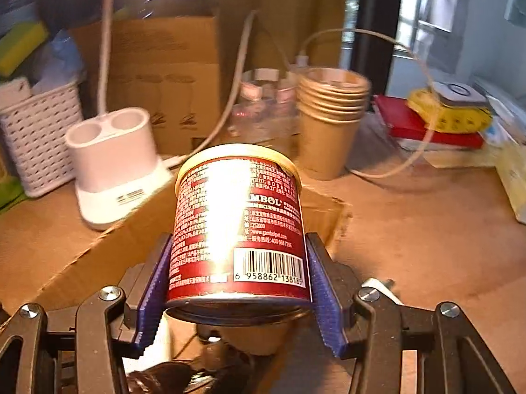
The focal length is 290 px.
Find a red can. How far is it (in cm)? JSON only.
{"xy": [238, 256], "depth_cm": 8.6}
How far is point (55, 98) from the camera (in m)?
0.250
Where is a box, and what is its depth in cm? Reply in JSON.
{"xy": [163, 61], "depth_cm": 28.0}
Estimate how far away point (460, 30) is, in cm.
150.4
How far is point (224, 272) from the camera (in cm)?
8.4
